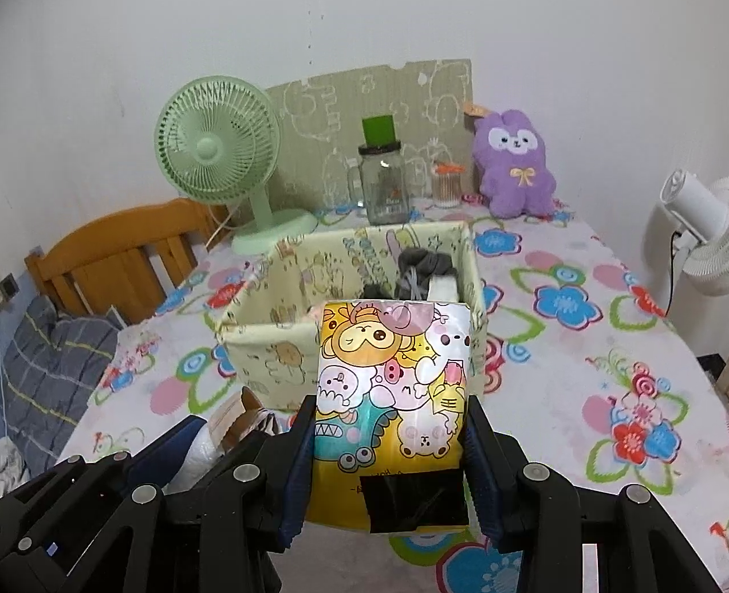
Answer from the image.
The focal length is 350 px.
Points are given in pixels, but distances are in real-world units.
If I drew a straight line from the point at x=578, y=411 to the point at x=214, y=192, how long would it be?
56.5 cm.
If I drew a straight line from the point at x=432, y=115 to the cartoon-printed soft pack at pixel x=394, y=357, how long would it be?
63.8 cm.
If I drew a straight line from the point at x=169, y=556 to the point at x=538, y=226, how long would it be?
58.5 cm.
